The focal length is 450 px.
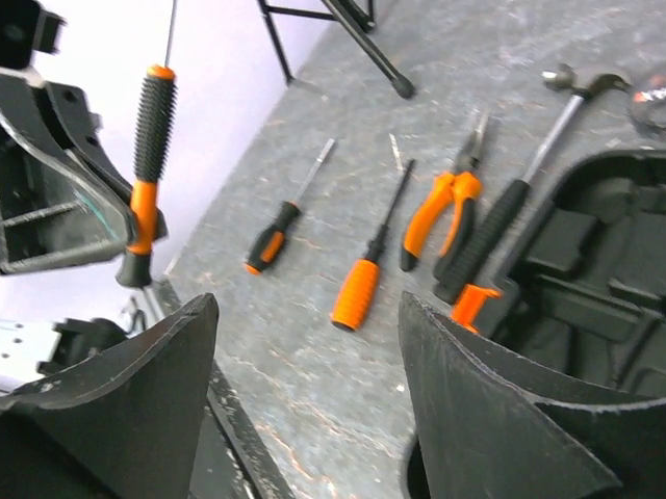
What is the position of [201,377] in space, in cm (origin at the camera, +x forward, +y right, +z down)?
(12.2, -3.7, 3.6)

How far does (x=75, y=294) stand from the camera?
0.753 m

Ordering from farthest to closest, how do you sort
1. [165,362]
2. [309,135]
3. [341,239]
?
[309,135]
[341,239]
[165,362]

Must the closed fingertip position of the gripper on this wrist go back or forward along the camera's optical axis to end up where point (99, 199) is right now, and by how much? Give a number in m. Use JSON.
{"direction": "forward", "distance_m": 0.047}

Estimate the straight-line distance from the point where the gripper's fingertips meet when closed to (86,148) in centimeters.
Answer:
16.0

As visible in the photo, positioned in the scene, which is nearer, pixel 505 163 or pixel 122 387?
pixel 122 387

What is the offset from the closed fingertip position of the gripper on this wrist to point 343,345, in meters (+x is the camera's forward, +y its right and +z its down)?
(0.253, 0.018, 0.068)

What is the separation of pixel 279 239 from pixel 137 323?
0.330 meters

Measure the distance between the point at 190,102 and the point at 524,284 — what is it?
2.151 ft

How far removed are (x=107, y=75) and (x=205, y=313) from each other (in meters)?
0.702

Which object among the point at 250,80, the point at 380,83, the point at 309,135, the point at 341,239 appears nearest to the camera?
the point at 341,239

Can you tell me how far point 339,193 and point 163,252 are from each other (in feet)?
1.430

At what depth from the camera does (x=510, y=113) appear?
39.9cm

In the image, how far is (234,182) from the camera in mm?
744

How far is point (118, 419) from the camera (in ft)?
0.233

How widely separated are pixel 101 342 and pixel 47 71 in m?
0.434

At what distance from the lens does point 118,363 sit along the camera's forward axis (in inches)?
3.38

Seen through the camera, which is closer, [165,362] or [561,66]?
[165,362]

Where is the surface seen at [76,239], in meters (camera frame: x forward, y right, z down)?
(0.207, -0.122, -0.005)

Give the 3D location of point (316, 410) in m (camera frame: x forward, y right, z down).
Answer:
(0.389, -0.014, 0.139)

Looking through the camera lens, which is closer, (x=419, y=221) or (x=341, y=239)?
(x=419, y=221)

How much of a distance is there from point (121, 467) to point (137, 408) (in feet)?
0.033

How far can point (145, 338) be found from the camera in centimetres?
10.2

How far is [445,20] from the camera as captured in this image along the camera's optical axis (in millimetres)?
537

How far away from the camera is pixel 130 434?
0.250 feet

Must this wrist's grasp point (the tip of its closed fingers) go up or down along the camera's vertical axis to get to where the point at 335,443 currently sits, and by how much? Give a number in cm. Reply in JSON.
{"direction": "down", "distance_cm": 13.8}

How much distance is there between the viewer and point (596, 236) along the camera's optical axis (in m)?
0.277
